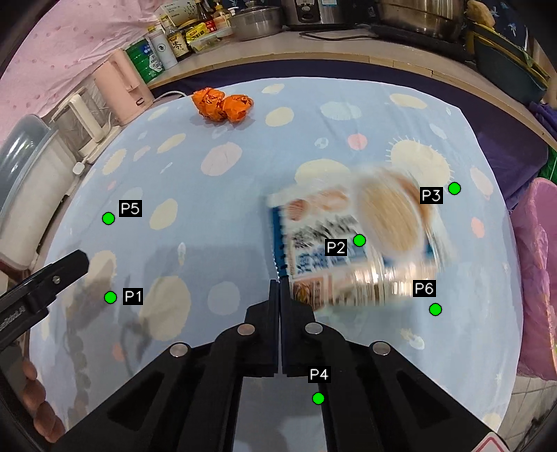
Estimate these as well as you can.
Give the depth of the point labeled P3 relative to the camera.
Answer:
5.6 inches
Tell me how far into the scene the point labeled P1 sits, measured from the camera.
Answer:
6.0 inches
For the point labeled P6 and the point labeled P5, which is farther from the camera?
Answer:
the point labeled P5
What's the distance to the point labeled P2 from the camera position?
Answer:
4.5 inches
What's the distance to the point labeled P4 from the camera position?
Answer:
3.8 inches
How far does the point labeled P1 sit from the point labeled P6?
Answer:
10.5 inches
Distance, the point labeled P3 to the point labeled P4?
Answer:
7.6 inches
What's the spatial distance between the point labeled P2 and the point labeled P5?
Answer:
10.9 inches
